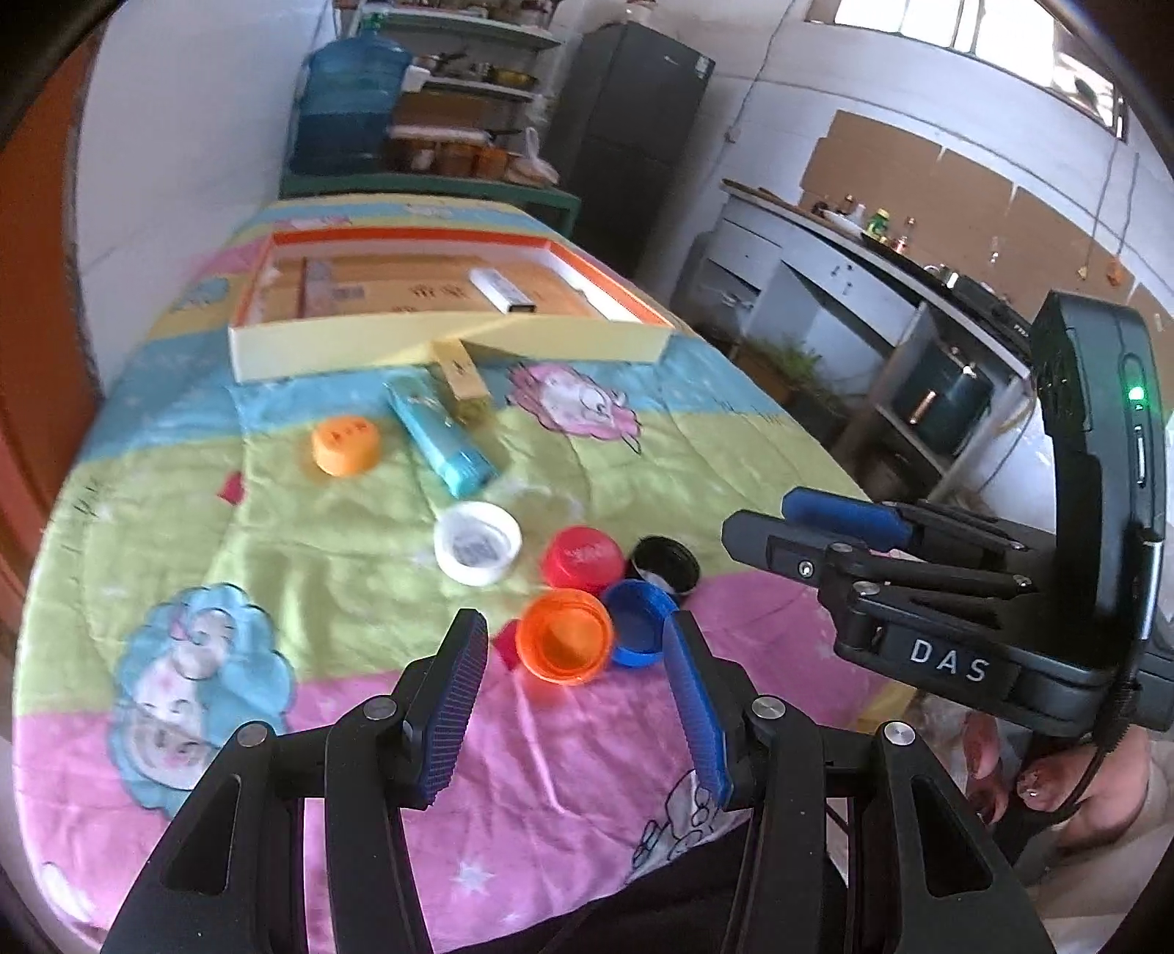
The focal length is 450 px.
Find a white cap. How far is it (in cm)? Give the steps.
Pixel: (475, 538)
Edge pixels: (434, 544), (520, 544)
Size in pixels = 520 − 434 = 86 px
Physical size ≈ 3.1 cm
Depth = focal length × physical size / size in pixels = 450 × 3.1 / 86 = 16.2 cm
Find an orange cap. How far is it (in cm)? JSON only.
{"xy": [344, 442], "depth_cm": 17.2}
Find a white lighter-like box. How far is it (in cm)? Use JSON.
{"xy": [491, 282], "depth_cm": 33.7}
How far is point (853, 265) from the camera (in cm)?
97.8
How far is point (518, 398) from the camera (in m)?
0.247
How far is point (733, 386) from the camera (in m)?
0.361
